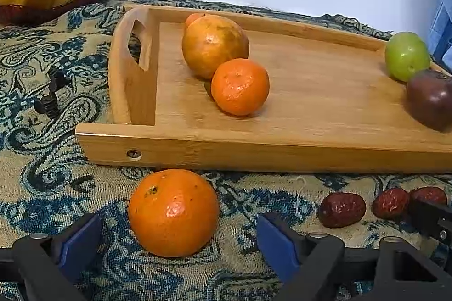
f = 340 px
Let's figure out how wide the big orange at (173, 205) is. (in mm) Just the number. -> 40
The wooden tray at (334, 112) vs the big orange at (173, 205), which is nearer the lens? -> big orange
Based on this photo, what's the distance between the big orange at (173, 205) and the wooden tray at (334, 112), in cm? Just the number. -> 17.7
